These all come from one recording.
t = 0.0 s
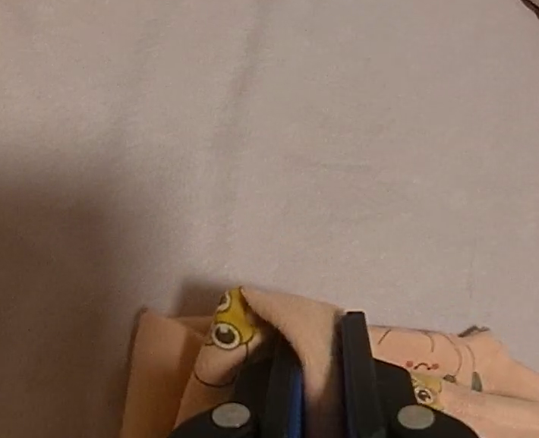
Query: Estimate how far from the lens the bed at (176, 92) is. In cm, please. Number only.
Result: 15.4
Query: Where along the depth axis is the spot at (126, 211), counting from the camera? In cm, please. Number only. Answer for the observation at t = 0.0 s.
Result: 13.4
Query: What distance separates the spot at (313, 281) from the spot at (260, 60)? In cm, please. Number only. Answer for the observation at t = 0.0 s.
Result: 8.8
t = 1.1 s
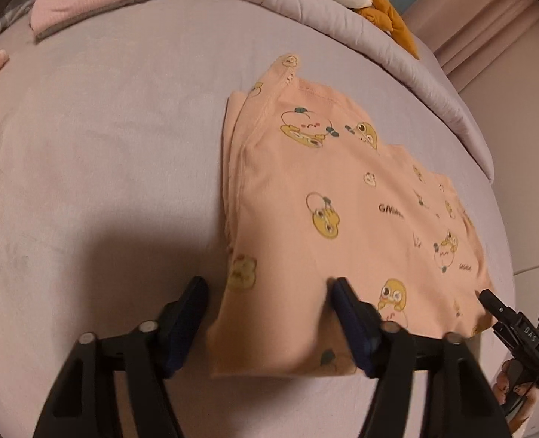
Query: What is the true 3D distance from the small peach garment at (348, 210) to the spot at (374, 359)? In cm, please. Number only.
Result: 9.6
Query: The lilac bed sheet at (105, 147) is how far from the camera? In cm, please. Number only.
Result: 11.2
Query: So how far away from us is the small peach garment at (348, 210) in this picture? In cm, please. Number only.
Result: 14.0
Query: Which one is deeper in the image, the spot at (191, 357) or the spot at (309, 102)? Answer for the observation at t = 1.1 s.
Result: spot at (309, 102)
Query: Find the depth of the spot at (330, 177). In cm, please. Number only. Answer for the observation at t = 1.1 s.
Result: 14.4
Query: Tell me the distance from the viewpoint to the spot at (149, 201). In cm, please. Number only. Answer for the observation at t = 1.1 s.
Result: 11.3
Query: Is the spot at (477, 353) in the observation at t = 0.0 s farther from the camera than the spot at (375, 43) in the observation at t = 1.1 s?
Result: No.
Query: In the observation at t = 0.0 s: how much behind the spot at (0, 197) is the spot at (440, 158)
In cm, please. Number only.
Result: 9.6
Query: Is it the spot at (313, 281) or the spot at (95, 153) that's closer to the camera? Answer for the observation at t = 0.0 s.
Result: spot at (95, 153)
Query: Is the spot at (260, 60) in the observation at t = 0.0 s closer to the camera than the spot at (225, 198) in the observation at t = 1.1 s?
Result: No.
